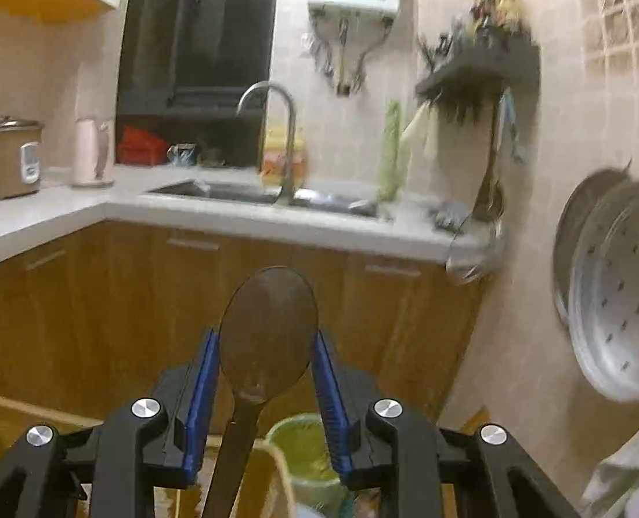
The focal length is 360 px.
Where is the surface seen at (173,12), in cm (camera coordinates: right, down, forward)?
(-61.1, -112.3, 123.0)

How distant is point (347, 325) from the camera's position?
0.927m

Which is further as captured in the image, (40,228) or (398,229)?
(398,229)

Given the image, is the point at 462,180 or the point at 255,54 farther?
the point at 255,54

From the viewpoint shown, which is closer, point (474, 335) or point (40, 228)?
point (40, 228)

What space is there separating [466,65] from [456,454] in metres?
0.791

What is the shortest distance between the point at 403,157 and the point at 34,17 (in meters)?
1.560

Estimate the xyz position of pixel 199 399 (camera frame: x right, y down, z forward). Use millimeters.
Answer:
(-30, 36, 83)

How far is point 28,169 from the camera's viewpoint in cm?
78.4

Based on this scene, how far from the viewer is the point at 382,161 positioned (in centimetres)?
133.5

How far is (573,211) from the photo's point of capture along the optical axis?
1.696 ft

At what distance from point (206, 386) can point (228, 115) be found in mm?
1446

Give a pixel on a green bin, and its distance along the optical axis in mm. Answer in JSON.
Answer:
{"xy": [304, 453], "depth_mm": 1000}

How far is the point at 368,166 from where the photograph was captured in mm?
1361

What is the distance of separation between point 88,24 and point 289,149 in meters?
0.978

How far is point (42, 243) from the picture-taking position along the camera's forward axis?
612mm

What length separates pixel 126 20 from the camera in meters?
1.216

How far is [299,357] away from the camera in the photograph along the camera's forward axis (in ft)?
0.360
